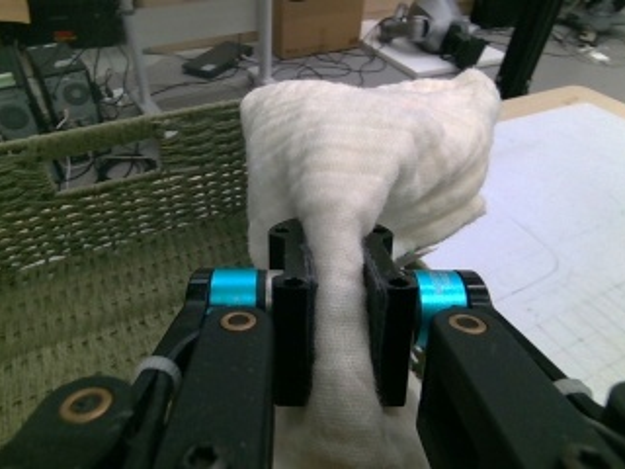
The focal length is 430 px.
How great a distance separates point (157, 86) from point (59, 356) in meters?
2.00

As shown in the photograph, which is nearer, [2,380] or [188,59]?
[2,380]

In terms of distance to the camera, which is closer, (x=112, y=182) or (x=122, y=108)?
(x=112, y=182)

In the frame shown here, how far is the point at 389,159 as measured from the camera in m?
0.12

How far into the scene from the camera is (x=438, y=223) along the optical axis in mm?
165

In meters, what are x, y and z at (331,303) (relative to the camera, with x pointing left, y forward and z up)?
(-0.004, 0.092, -0.015)

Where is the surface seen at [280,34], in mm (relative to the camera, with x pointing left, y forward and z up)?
(180, 2310, 1098)

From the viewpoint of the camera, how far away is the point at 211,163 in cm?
35.5

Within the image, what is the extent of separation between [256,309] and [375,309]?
0.03 m

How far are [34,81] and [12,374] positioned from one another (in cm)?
142.3

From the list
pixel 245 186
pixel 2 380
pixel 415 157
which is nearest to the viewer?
pixel 415 157

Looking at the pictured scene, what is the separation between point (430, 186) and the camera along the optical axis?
0.14m

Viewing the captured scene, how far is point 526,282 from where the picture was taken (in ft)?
1.24

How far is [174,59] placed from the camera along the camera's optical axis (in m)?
2.28

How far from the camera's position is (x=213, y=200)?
1.243 ft

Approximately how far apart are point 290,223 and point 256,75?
211.6 centimetres

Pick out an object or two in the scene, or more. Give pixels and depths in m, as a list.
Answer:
- white cloth (370,165): 0.120 m

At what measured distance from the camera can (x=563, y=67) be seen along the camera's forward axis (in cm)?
255.4
